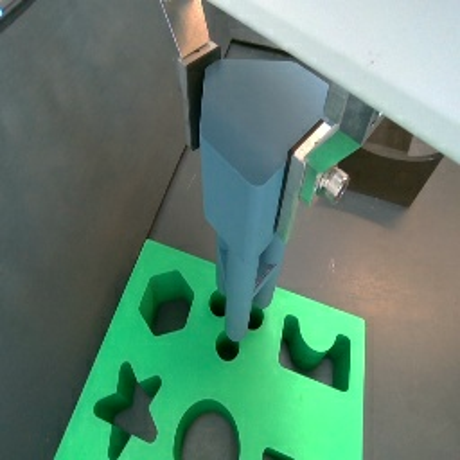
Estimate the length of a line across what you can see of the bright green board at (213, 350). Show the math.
Actual size: about 23.9 cm
Edges: (101, 350), (363, 350)
Apparent size = 363 - 101 = 262 px
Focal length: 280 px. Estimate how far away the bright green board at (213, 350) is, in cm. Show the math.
Depth = focal length * actual size / apparent size = 280 * 23.9 / 262 = 25.5 cm
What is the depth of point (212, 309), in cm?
29.4
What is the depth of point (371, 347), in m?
0.307
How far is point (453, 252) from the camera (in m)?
0.358
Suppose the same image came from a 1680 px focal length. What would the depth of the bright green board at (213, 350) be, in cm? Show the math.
Depth = focal length * actual size / apparent size = 1680 * 23.9 / 262 = 153.3 cm
